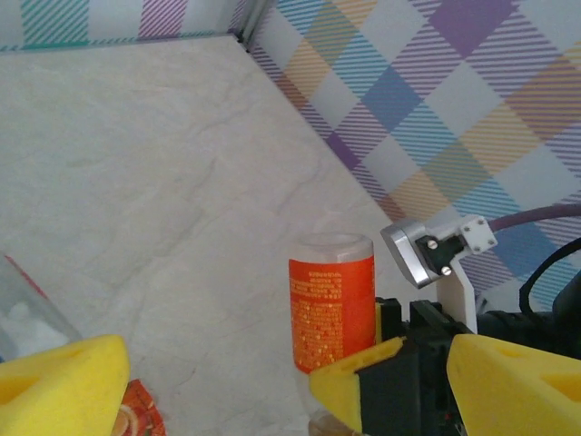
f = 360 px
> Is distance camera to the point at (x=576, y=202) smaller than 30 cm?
nope
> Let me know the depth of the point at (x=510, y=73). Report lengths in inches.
About 20.8 in.
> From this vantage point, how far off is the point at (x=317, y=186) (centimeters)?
That's 62.2 cm.
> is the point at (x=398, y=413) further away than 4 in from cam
yep
